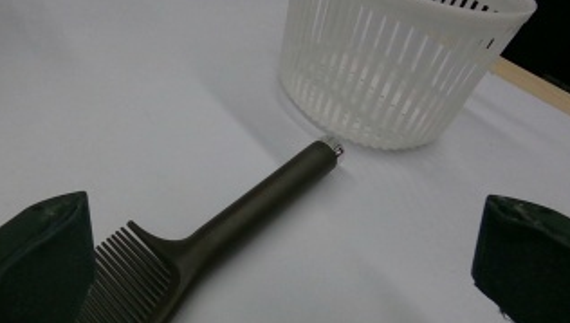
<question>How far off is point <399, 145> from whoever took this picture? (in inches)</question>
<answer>I'd estimate 9.9 in.</answer>
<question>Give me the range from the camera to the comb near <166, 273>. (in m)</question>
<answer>Maybe 0.155 m.</answer>
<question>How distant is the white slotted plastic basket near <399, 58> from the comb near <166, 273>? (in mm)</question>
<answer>I'd say 154 mm.</answer>
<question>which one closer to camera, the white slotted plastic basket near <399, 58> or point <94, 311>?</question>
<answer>Point <94, 311> is closer.</answer>
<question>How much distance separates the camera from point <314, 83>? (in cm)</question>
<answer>I'd estimate 25.0 cm.</answer>
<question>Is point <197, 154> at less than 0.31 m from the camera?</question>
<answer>Yes.</answer>
